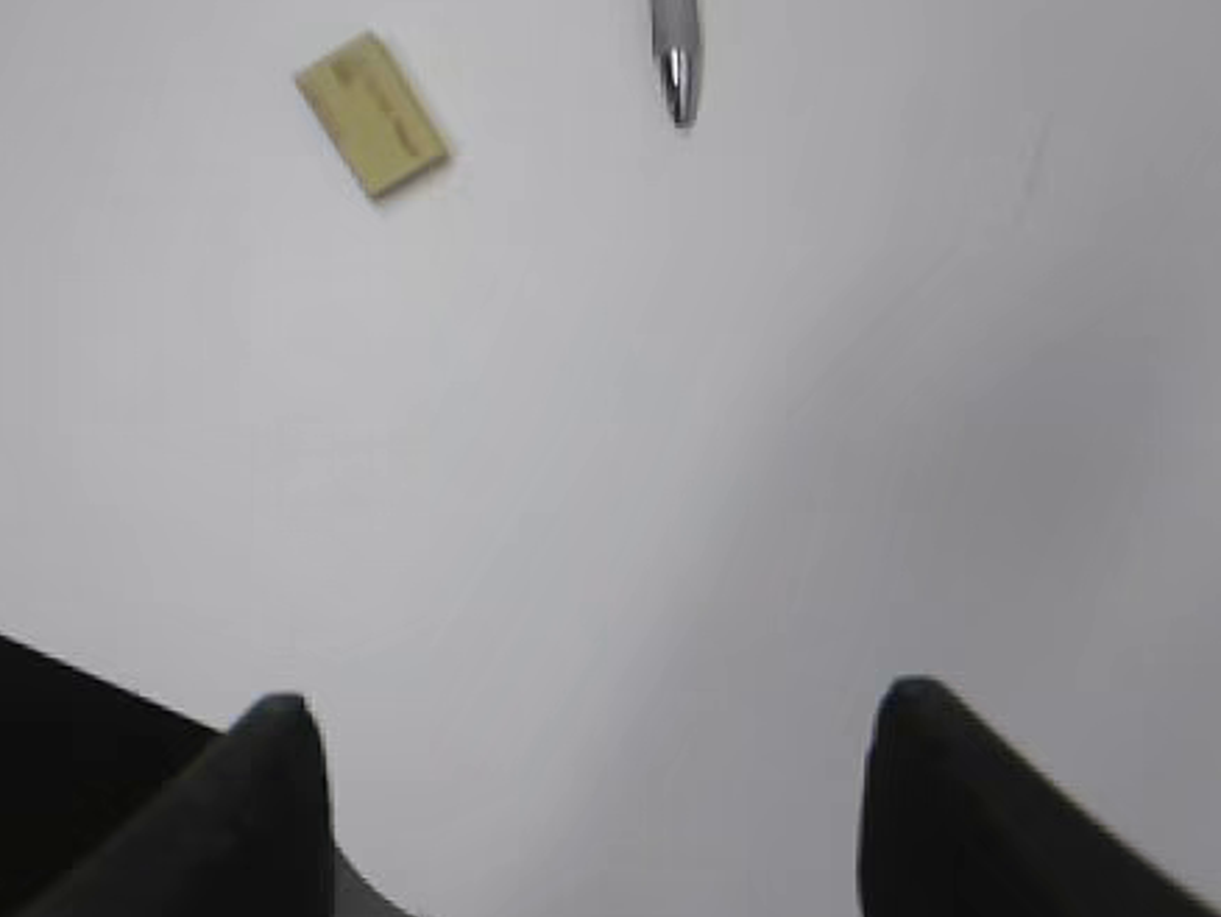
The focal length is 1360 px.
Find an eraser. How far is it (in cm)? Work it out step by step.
Position in the image: (358, 90)
Endpoints: (334, 55), (412, 177)
Size in pixels = √((412 - 334)² + (177 - 55)²) = 145 px
Real size ≈ 3.1 cm
Distance from the camera = focal length × real size / size in pixels = 1360 × 3.1 / 145 = 29.1 cm
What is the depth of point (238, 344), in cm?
32.7
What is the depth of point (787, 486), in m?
0.333
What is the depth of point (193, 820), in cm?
9.3
